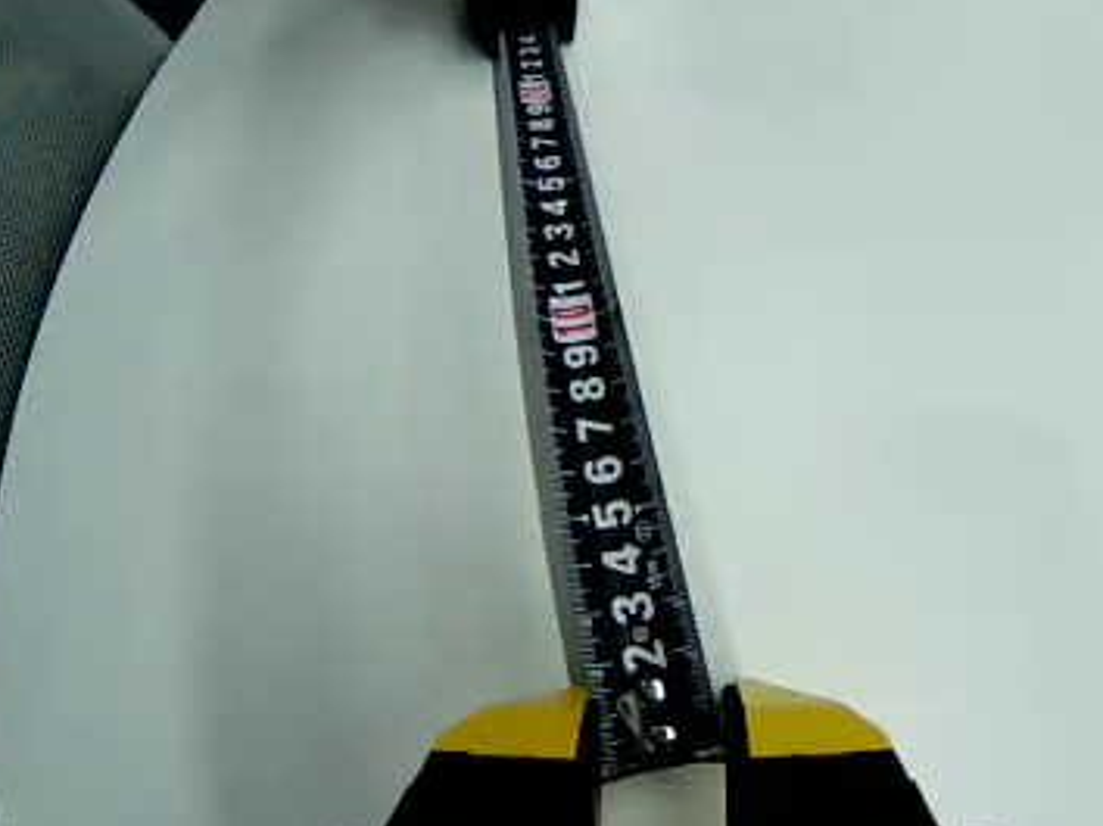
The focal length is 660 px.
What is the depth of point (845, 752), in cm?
8.0
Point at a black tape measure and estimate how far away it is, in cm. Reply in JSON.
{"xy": [612, 553], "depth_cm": 13.3}
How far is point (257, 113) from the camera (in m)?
0.237
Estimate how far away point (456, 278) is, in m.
0.183
